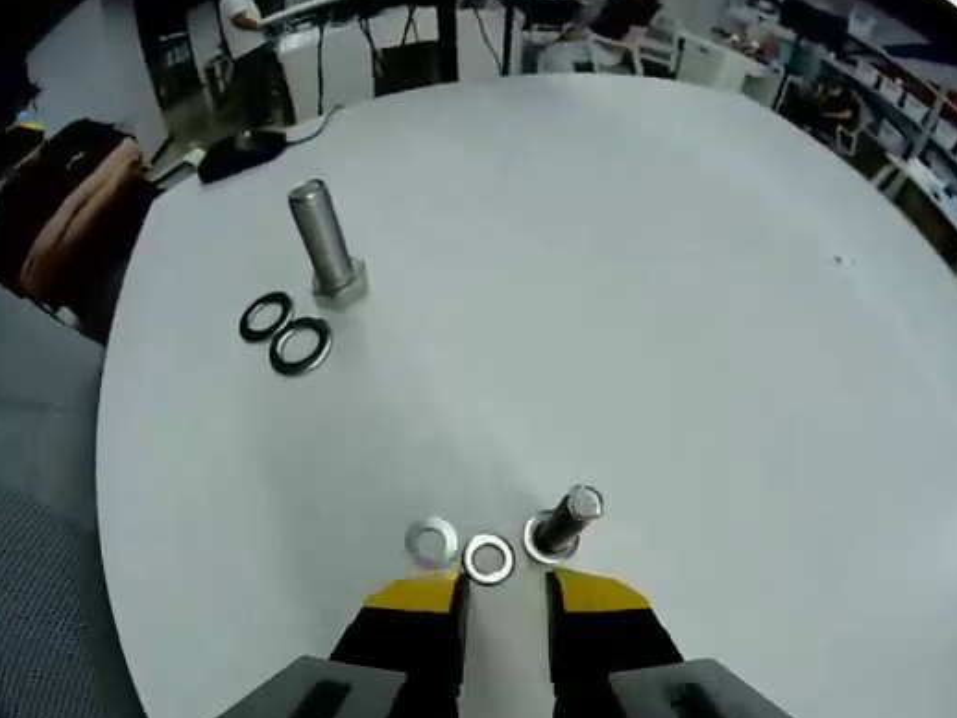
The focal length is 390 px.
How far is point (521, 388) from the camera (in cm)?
17.1
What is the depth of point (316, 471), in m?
0.152
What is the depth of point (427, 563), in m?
0.134
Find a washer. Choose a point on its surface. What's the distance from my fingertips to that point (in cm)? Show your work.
Where the fingertips would meet: at (521, 560), depth: about 12.8 cm
Washer: at (477, 541), depth: about 13.9 cm
Forward = object depth - fingertip depth = 13.9 - 12.8 = 1.1 cm
Right of the fingertips: about -1.5 cm
Down from the fingertips: about -0.3 cm
Straight-line distance = sqrt(forward^2 + right^2 + down^2) = sqrt(1.1^2 + (-1.5)^2 + (-0.3)^2) = 1.9 cm
